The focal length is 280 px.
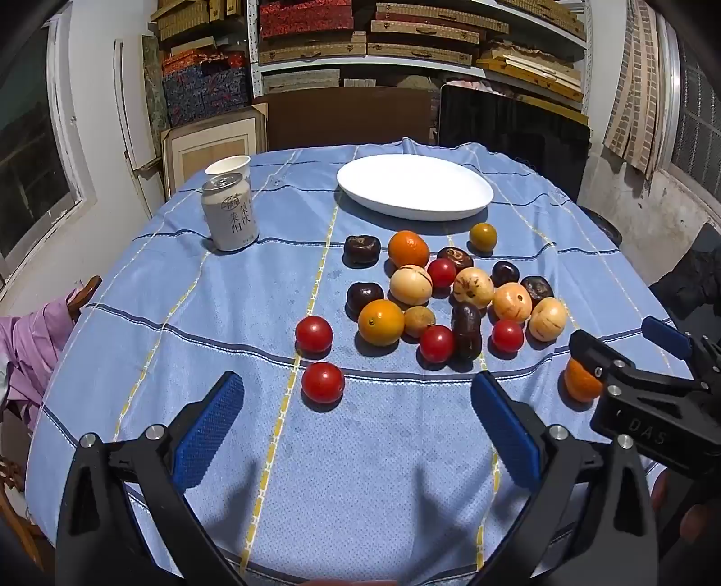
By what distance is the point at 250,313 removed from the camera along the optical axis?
0.843ft

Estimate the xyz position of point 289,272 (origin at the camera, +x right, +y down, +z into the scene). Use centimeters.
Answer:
(-7.3, -2.8, 30.0)

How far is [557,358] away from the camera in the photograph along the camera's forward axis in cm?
21.1

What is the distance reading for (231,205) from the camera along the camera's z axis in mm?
289

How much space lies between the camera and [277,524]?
127 millimetres

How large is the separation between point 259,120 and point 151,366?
134.1cm

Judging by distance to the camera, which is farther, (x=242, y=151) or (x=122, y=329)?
(x=242, y=151)

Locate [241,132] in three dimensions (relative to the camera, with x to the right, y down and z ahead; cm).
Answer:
(-58.1, -83.2, 113.5)

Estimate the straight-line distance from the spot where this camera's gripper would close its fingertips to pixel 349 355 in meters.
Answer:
0.096

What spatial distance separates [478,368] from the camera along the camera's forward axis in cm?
21.2

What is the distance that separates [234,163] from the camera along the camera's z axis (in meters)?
0.360

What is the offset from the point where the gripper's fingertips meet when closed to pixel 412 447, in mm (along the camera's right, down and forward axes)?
(39, 69, 38)

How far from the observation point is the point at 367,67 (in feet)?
3.459

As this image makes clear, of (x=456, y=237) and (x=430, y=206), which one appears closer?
(x=456, y=237)

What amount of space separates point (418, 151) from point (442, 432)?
643mm

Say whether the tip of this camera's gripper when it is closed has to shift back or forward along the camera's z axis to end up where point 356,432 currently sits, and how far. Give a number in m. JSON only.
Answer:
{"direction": "forward", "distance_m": 0.048}

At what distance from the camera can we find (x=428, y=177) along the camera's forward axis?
48.2cm

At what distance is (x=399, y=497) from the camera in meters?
0.143

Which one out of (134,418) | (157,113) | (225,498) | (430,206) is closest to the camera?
(225,498)

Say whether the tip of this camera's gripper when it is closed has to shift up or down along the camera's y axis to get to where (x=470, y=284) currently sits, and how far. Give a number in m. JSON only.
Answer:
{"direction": "up", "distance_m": 0.047}

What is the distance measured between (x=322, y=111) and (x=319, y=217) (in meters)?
1.117

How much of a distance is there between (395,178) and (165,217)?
1.417 ft

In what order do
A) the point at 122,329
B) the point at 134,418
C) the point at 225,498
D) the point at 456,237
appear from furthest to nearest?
the point at 456,237, the point at 122,329, the point at 134,418, the point at 225,498

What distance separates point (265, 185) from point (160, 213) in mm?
217

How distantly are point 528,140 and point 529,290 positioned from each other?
138.9cm

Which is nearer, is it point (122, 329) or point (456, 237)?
point (122, 329)

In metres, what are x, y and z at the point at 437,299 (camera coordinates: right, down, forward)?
(0.082, 0.002, 0.270)
